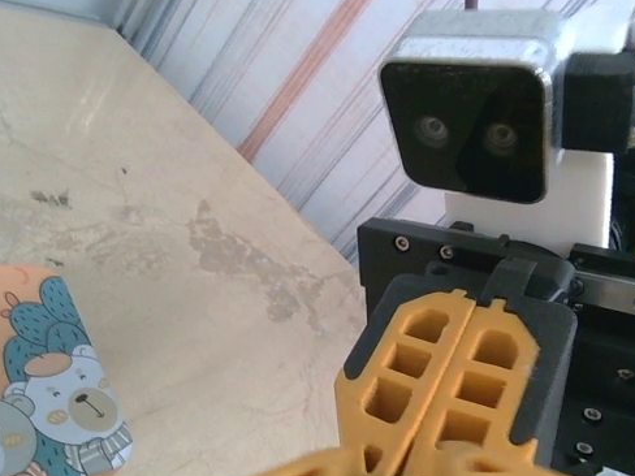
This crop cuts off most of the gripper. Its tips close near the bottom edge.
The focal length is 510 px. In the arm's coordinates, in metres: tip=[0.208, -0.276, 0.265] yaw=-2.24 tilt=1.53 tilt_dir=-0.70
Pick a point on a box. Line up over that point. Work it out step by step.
Box: at (52, 433)
Going straight down, the gripper lands: below the image
Error right in the image ≈ -0.058 m
Error up in the image ≈ 0.099 m
Image right, in the arm's axes = (cos(yaw), sin(yaw)) = (cos(-2.24), sin(-2.24)) = (-0.620, -0.784)
Image up, in the arm's axes = (-sin(yaw), cos(yaw)) = (0.784, -0.620)
Move = error right × image right + error up × image up = -0.058 × (-0.620, -0.784) + 0.099 × (0.784, -0.620) = (0.114, -0.016) m
Target = tip + move = (0.208, -0.276) + (0.114, -0.016) = (0.322, -0.292) m
Length of the move = √(0.114² + (-0.016)²) = 0.115 m
Lined up already (within 0.02 m)? 0.115 ≥ 0.02, so no
